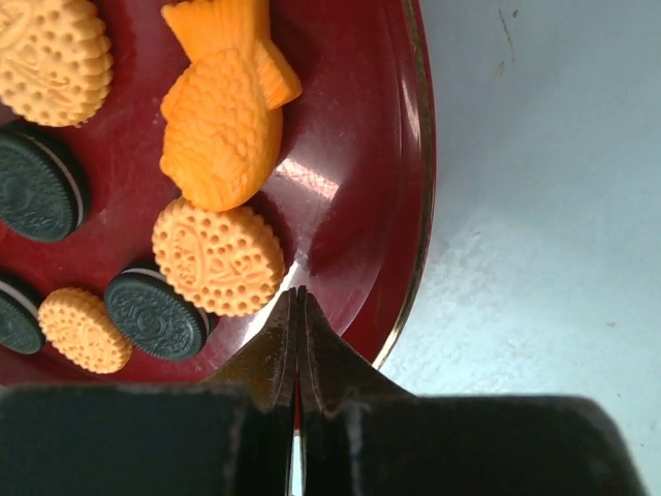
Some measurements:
Of the round orange-tan stamped cookies at (218, 257) and the bright orange fish-shaped cookie at (223, 124), which has the smaller depth?
1) the round orange-tan stamped cookies 2) the bright orange fish-shaped cookie

2

Of the dark round sandwich cookies at (28, 183) and the point at (293, 309), which has the smaller depth?
1) the point at (293, 309) 2) the dark round sandwich cookies at (28, 183)

1

Of the point at (152, 376) and the point at (614, 284), which has the smaller depth?
1) the point at (152, 376) 2) the point at (614, 284)

2

Of the point at (129, 312) and the point at (16, 298), which has the smaller depth?
1) the point at (16, 298) 2) the point at (129, 312)

2

does the point at (355, 157) exceed 25cm in distance from the camera
1) No 2) Yes

1

